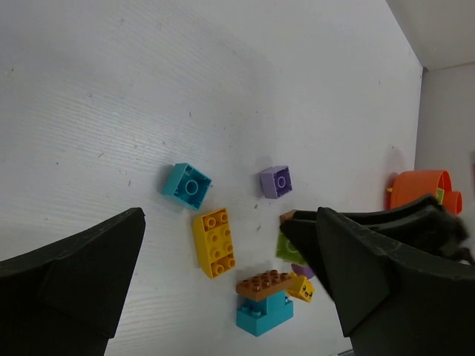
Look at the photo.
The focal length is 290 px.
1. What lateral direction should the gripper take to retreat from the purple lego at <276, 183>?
left
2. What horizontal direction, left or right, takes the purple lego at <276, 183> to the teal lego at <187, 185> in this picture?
left
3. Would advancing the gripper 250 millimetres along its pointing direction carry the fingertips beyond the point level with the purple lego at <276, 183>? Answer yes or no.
yes
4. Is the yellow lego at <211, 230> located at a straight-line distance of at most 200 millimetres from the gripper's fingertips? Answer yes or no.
yes
